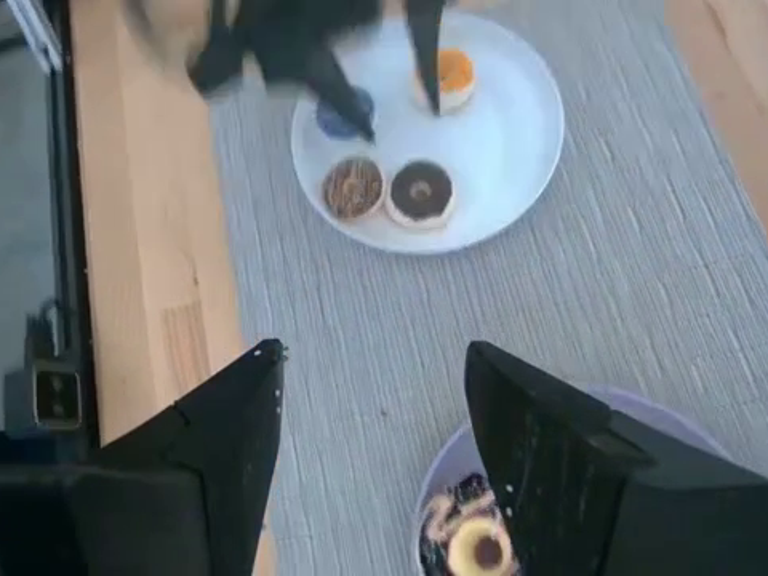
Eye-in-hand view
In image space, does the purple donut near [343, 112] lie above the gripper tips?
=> yes
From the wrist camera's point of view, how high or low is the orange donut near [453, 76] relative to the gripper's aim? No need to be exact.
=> 70 mm up
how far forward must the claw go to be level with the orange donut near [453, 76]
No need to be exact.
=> 324 mm
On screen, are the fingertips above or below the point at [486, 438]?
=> above
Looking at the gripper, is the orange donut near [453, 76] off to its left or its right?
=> right
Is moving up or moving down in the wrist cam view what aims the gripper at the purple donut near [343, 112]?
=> up
